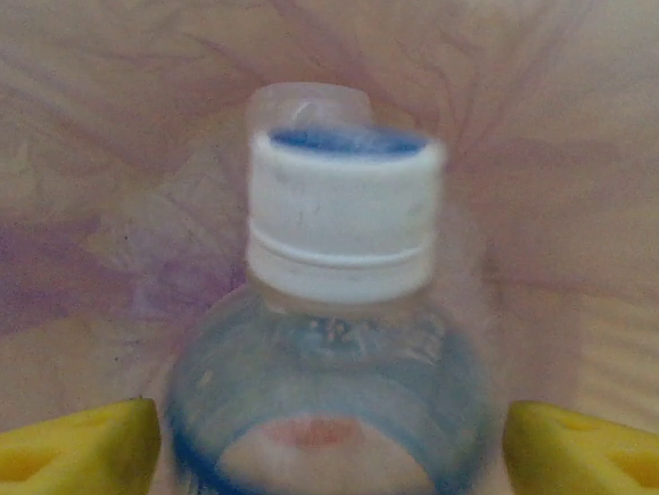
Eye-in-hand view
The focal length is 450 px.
**In terms of distance to the camera, which is greater: the spot at (518, 153) or the spot at (32, 97)?
A) the spot at (518, 153)
B) the spot at (32, 97)**
A)

**Judging from the image, how far is the spot at (92, 376) from the spot at (518, 153)?
A) 8.8 inches
B) 2.6 inches
C) 1.4 inches
D) 4.8 inches**
A)

**Compare the depth of the spot at (161, 32) and the spot at (198, 278). Which is farther?
A) the spot at (198, 278)
B) the spot at (161, 32)**
A)

**What's the camera's distance to the spot at (198, 8)?
A) 5.0 inches
B) 22.6 inches
C) 10.6 inches**
A)

**What's the depth of the spot at (92, 376) in this frame?
A) 5.4 inches
B) 8.8 inches
C) 23.4 inches
D) 14.4 inches**
B)

**How far is the spot at (121, 366) from where the picture was taken?
A) 8.9 inches
B) 4.3 inches**
A)

